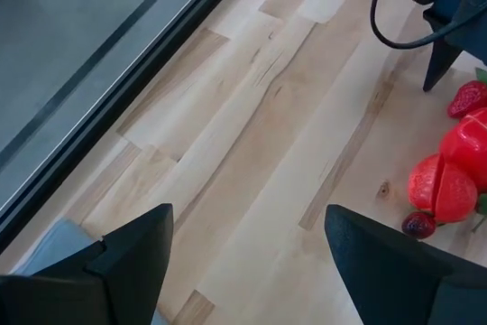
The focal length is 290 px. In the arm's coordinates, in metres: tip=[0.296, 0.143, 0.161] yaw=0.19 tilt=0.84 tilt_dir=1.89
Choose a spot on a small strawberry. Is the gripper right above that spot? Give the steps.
Small strawberry: at (474, 97)
Going straight down, the gripper lands at: (263, 273)
Gap right in the picture ≈ 0.197 m
Gap up in the picture ≈ 0.138 m
Picture right, in the arm's axes = (cos(yaw), sin(yaw)) = (cos(0.19), sin(0.19)) = (0.982, 0.189)
Picture up, in the arm's axes = (-sin(yaw), cos(yaw)) = (-0.189, 0.982)
Move = gap right × picture right + gap up × picture up = 0.197 × (0.982, 0.189) + 0.138 × (-0.189, 0.982) = (0.167, 0.173) m
New position = tip + move = (0.296, 0.143) + (0.167, 0.173) = (0.463, 0.316) m
Length of the move = √(0.167² + 0.173²) = 0.240 m
Lined up (within 0.02 m)? 0.240 ≥ 0.02, so no
